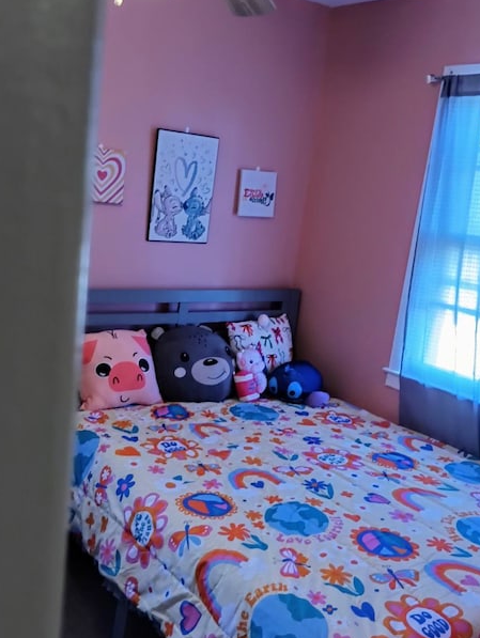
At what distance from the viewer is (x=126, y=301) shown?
3.30 metres

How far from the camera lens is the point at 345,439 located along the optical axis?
3.03 meters

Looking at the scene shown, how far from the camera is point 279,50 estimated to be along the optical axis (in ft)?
11.9

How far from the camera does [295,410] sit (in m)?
3.37

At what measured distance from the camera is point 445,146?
310 cm

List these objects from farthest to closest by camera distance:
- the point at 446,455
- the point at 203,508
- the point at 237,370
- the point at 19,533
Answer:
the point at 237,370 > the point at 446,455 > the point at 203,508 > the point at 19,533

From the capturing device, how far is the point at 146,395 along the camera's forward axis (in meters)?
3.17

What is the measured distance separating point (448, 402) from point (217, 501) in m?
1.36

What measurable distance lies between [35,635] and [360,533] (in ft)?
6.81

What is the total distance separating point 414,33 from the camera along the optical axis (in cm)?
332

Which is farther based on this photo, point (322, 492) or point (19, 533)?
point (322, 492)

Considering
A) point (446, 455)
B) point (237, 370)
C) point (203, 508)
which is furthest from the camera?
point (237, 370)

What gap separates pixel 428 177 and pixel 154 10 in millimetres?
1480

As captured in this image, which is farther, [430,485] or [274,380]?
[274,380]

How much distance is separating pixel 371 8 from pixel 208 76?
92 centimetres

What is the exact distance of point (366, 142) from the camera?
11.8 ft

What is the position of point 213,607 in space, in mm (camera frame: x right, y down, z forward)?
(-77, 832, 1921)

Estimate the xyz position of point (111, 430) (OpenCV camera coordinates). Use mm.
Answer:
(-535, 464, 2803)

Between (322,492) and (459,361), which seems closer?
(322,492)

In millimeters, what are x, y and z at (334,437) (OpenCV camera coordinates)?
(424, 536, 3037)

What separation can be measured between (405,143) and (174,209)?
3.89ft

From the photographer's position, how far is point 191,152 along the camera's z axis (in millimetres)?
3383

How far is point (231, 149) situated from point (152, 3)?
77 cm
